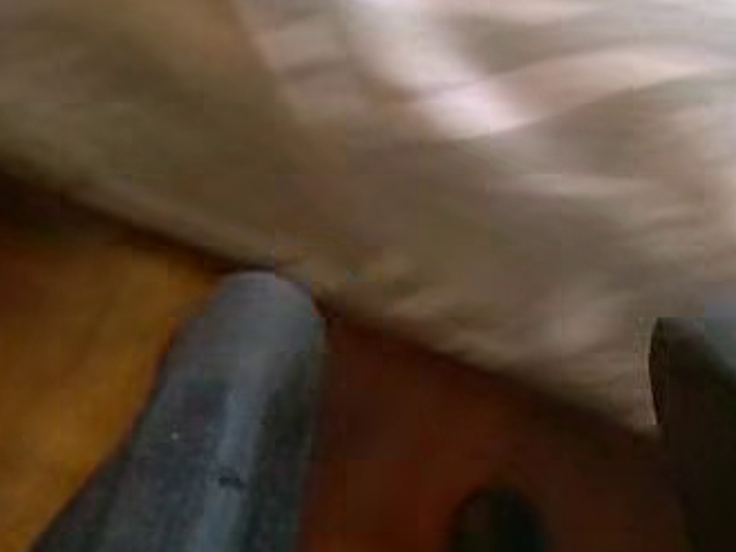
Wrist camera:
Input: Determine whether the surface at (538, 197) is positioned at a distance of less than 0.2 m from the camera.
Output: Nope
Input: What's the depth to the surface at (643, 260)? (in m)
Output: About 0.322 m
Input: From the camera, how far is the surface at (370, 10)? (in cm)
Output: About 30.1 cm
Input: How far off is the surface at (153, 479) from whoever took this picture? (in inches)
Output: About 2.5 in
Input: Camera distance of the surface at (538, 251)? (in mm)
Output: About 342 mm
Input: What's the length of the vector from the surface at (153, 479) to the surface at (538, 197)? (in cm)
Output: About 26.5 cm
